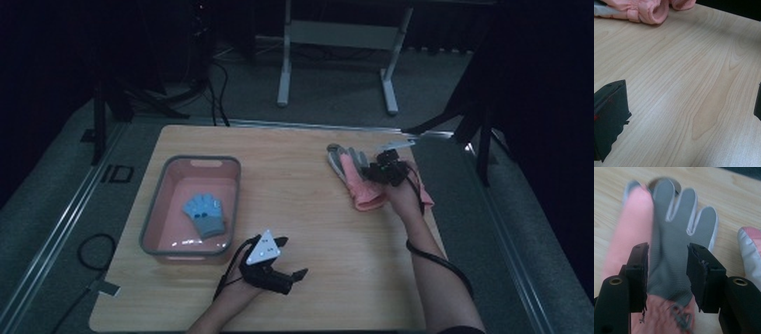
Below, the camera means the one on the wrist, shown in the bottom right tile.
Question: Is the camera more than 30 millimeters away from point (711,268)? Answer yes or no.
Answer: yes

Question: Is the camera more than 300 millimeters away from the grey-palmed glove at (669,235)? Answer yes or no.
Answer: no

Question: Is the camera more than 30 millimeters away from point (602,316)? Answer yes or no.
Answer: yes

Question: Is the camera more than 200 millimeters away from point (637,255)? Answer yes or no.
Answer: no

Question: Is the camera more than 400 millimeters away from point (685,202)? Answer yes or no.
Answer: no

Question: Is the camera more than 100 millimeters away from point (751,181)? Answer yes or no.
Answer: yes

Question: How far are point (685,202) and the grey-palmed glove at (669,235) from each other? I need it in millimeters.
Answer: 57 millimeters

Question: For this image, determine the depth of point (759,283). I need it in millimeters.
Answer: 133 millimeters

